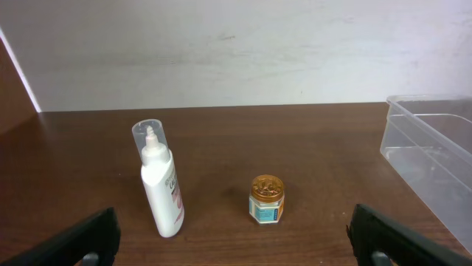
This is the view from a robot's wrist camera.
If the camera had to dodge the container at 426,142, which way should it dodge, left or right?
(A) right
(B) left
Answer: B
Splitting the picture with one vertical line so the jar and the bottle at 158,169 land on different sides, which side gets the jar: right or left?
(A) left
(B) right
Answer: B
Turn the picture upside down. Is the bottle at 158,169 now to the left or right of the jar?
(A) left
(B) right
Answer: B
